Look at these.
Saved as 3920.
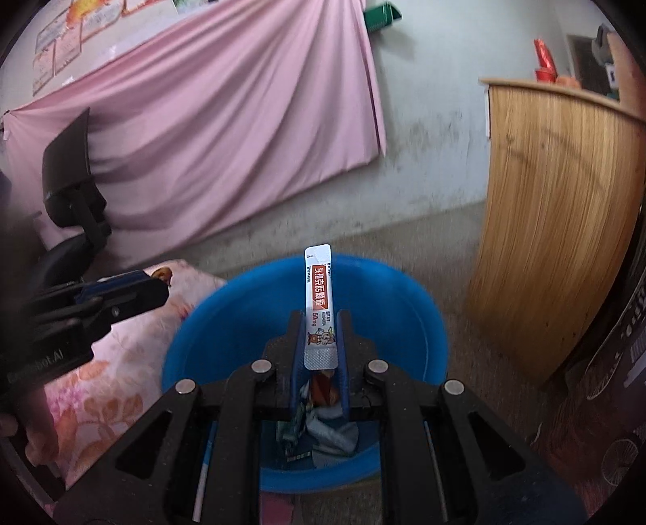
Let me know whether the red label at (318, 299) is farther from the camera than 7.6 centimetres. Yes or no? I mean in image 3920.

yes

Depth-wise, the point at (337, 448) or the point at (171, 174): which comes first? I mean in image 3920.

point at (337, 448)

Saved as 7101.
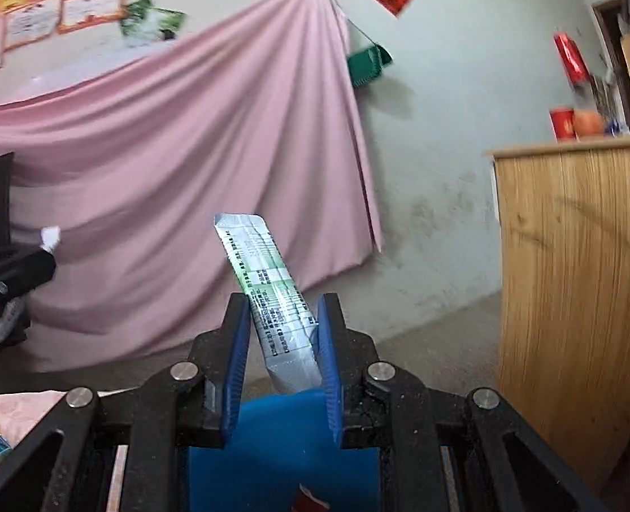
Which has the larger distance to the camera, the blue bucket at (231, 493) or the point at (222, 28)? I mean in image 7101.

point at (222, 28)

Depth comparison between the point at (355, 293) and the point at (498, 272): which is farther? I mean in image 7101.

point at (498, 272)

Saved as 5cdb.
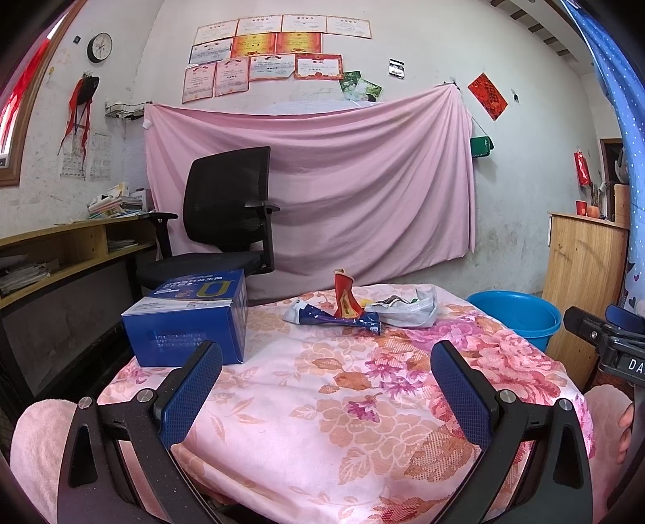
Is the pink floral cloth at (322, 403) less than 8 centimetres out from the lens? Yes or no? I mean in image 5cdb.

no

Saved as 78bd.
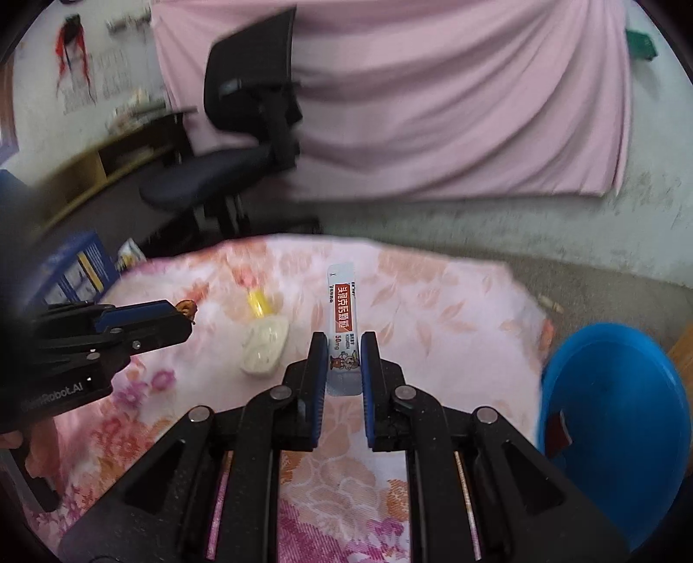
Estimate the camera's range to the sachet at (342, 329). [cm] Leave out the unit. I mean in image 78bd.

12.6

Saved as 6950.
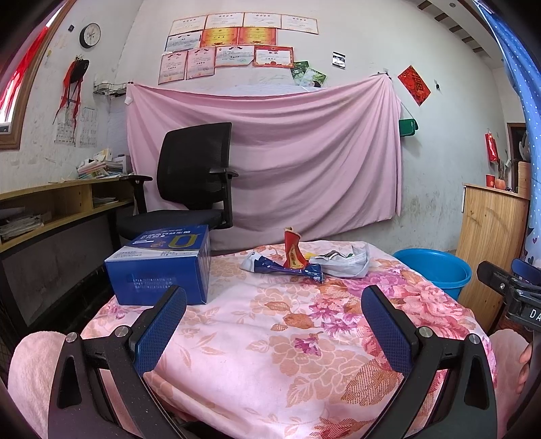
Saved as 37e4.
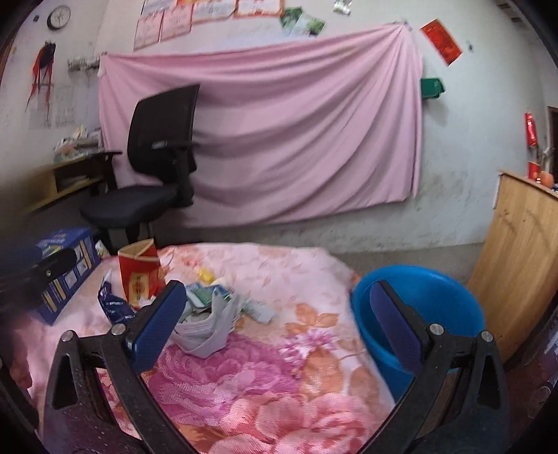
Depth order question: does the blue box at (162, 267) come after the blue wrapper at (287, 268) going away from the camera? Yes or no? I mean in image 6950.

no

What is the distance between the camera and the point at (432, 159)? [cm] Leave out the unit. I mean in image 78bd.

81.3

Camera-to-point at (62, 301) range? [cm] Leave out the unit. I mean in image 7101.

92.8

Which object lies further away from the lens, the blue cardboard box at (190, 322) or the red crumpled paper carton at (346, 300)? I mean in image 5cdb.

red crumpled paper carton

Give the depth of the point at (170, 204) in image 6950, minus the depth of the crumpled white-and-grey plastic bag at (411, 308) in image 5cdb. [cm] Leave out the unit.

82.9

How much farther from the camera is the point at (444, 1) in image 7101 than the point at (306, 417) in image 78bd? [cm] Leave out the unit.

128.4

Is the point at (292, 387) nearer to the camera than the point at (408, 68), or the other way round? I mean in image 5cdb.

point at (292, 387)

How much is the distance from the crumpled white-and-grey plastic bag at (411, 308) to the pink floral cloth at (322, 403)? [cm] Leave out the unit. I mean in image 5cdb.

19.6

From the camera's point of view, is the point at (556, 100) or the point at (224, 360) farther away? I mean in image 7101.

point at (556, 100)

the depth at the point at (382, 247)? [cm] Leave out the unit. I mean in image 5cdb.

128.8

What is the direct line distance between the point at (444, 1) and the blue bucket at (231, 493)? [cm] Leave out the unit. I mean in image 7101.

204.6

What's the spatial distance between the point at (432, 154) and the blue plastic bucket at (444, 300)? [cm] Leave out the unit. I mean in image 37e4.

116.3

